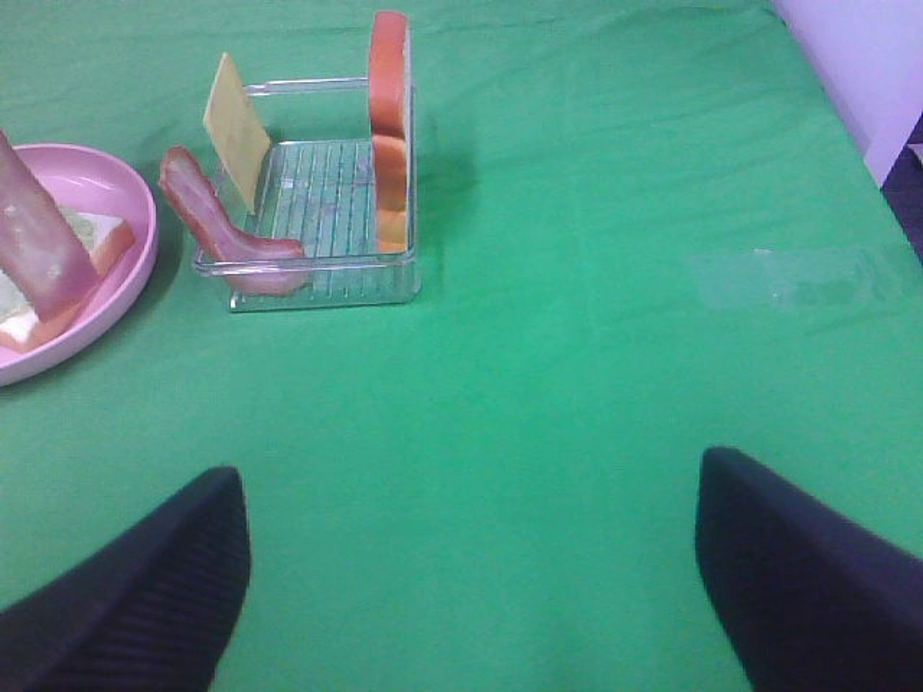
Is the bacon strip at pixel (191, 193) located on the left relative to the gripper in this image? yes
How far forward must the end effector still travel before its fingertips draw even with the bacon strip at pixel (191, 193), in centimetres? approximately 32.7 cm
